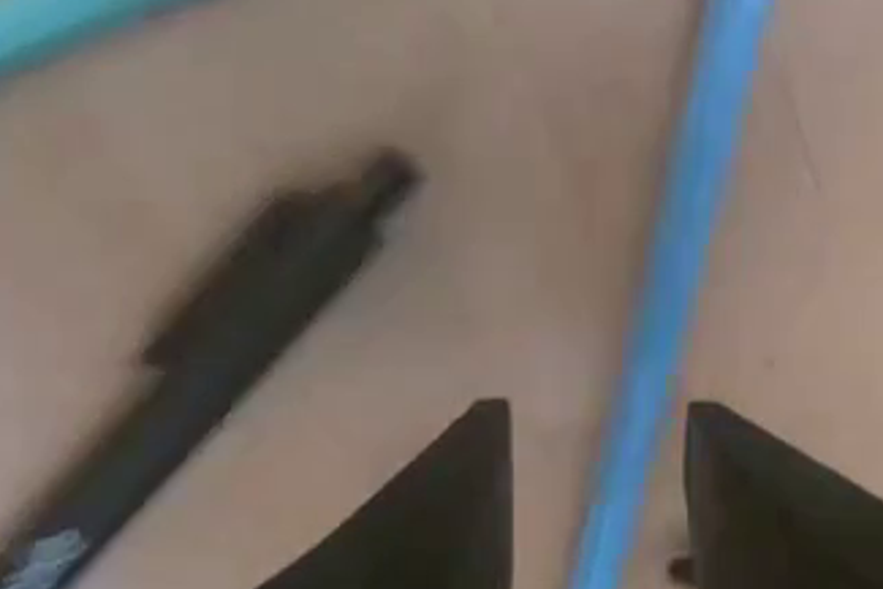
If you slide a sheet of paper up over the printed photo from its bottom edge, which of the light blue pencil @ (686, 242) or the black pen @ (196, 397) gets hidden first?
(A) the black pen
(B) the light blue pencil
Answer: A
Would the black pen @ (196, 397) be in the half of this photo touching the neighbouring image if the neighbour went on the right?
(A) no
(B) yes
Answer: A
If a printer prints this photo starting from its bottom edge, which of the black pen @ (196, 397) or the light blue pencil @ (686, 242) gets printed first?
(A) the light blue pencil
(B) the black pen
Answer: B
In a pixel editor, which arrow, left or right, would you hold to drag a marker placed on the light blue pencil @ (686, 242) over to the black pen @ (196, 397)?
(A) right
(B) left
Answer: B
